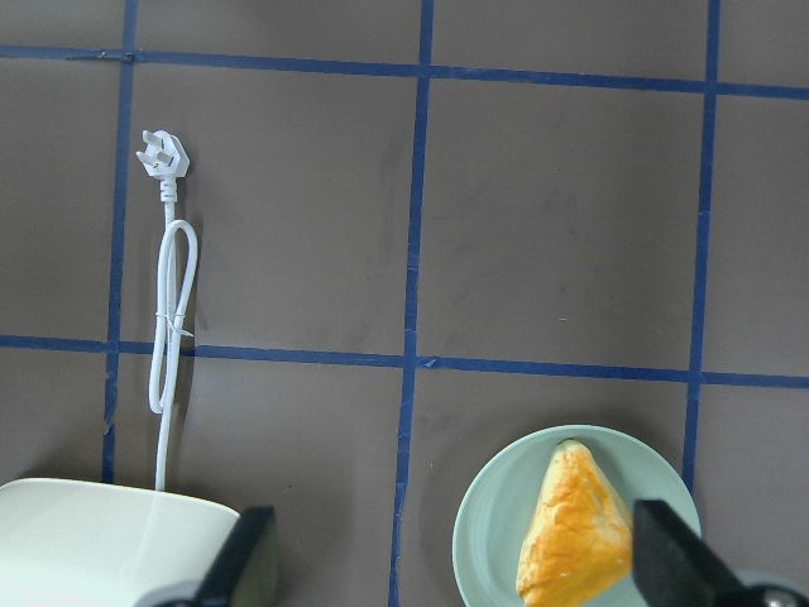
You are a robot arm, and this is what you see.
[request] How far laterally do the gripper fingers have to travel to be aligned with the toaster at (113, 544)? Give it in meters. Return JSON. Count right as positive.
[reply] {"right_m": -0.227}
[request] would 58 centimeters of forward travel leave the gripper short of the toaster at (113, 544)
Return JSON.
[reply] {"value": false}
